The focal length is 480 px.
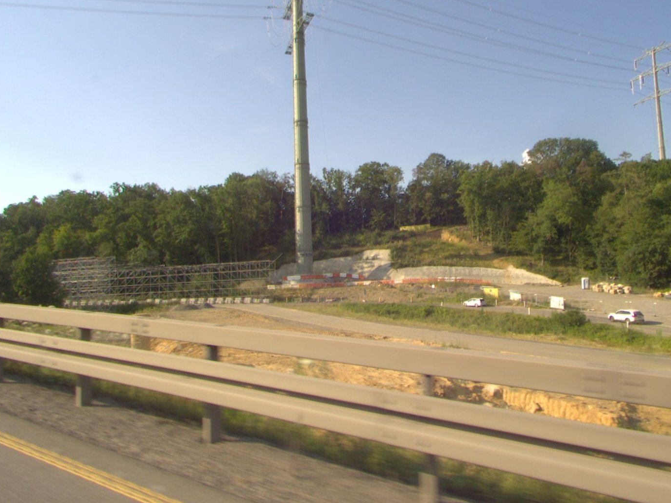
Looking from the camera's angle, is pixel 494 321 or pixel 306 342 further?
pixel 494 321

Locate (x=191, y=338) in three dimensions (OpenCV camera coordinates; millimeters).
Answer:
(-14519, 8428, 49693)

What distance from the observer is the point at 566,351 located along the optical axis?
41125 mm

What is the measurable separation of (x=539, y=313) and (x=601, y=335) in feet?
66.2

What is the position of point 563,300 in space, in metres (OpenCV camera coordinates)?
(36.01, 7.46, 72.96)

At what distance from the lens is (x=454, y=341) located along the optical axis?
4834 cm

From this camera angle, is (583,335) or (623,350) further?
(583,335)

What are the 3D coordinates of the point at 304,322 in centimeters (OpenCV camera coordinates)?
(-430, 964, 6766)

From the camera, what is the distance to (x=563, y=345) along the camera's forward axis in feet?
147

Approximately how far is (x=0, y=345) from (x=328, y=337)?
46.5 meters

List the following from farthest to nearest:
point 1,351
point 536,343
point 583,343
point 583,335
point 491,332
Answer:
point 491,332, point 583,335, point 583,343, point 536,343, point 1,351

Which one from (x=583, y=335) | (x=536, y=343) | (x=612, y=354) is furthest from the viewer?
(x=583, y=335)

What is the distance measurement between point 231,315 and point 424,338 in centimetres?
3980

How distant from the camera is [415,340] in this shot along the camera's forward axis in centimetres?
4891

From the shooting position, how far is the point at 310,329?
57.2 m

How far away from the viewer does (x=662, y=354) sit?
41.5 metres

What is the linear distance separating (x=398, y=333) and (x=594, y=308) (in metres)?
39.7

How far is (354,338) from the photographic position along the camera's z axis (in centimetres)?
4972

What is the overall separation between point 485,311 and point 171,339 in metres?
49.2

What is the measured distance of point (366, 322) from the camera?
65609mm

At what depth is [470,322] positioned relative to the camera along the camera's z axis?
72.6 meters

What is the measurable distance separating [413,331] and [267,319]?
2322cm

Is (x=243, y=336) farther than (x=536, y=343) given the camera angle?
Yes
